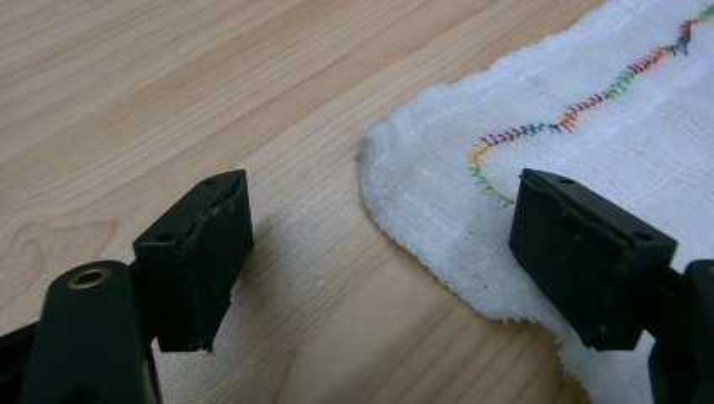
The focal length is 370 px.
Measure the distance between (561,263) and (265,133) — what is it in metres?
0.092

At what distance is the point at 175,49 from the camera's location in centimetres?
13.4

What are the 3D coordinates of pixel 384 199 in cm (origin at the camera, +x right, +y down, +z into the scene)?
(0.8, -0.1, 11.0)

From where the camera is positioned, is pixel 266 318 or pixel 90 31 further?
pixel 90 31

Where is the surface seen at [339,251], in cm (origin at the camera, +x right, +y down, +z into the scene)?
(-0.5, 1.4, 10.4)

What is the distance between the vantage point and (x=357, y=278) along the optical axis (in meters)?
0.101

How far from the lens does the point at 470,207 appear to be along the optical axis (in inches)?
4.33

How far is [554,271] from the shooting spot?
0.079m

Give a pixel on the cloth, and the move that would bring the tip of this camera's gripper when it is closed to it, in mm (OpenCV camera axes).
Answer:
(607, 118), offset (76, -31, 13)

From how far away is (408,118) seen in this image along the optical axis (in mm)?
123

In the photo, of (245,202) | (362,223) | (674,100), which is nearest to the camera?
(245,202)

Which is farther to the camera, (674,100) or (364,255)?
(674,100)

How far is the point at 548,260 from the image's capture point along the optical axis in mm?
81

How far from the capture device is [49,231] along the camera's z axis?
0.105 metres

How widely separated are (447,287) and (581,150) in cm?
6.6

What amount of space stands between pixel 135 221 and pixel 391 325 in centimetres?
7.9

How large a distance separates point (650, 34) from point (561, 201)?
117mm

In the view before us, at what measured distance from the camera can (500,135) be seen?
0.121 meters
